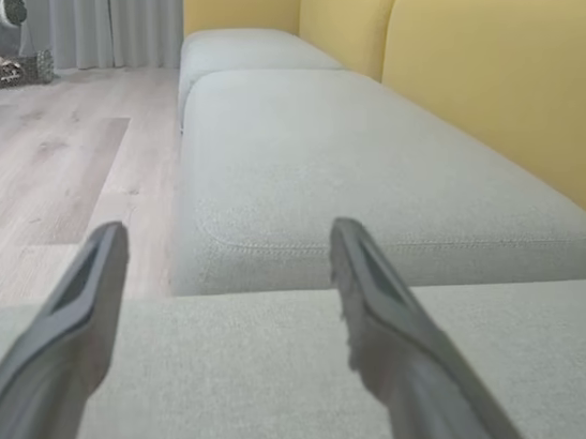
between the spot at 583,29 and the spot at 512,15 which is further from camera
Answer: the spot at 512,15
If I'm looking through this camera, how far away is the spot at 32,29, in m? Round it.
Answer: ~3.22 metres
Give me the depth of the spot at 289,424. Answer in m. Round it.
Answer: ~0.33 metres
Estimate depth: the spot at 302,393. Answer in m. Round it.
Answer: ~0.35 metres
Where along the depth axis is the spot at 316,319, counting from the camera, in m? Round it.
Answer: ~0.43 metres
need distance the spot at 32,29 to the spot at 316,319
Answer in m. Round it.
Answer: ~3.55 metres
Find the depth of the spot at 11,21. Answer in m. Round it.
Answer: ~2.83 metres
